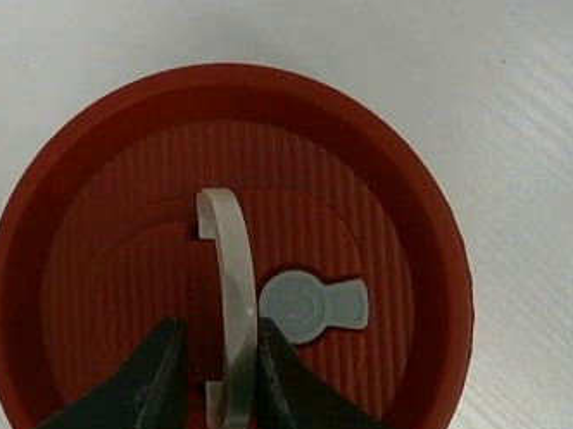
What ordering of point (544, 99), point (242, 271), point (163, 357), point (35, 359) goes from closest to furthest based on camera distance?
1. point (163, 357)
2. point (242, 271)
3. point (35, 359)
4. point (544, 99)

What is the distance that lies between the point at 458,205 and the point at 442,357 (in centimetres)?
6.7

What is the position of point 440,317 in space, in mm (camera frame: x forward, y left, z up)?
(156, -34, -24)

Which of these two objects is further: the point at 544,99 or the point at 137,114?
the point at 544,99

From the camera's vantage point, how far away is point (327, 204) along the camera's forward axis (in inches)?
6.32

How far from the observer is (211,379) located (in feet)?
0.502

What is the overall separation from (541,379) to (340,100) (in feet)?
0.362

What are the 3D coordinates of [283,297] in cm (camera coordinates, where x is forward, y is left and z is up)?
(15.3, 0.1, -1.9)

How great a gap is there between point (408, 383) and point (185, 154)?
75mm

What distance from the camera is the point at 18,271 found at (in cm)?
15.6

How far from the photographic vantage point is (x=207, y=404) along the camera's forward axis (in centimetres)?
15.0

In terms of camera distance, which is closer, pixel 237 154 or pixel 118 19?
pixel 237 154

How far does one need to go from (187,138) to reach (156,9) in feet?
0.246

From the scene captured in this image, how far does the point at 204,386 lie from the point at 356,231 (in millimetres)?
51

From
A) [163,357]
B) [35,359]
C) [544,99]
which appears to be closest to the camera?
[163,357]

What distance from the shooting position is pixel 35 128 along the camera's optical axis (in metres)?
0.222

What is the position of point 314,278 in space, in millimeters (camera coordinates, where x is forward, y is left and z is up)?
(155, -6, -15)

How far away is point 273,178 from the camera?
162mm

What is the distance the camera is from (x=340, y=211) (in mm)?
160

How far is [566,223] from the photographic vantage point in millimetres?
207

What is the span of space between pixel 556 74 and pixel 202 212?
119 mm

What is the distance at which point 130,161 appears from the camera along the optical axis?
0.164 metres

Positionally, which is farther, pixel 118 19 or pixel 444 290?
pixel 118 19
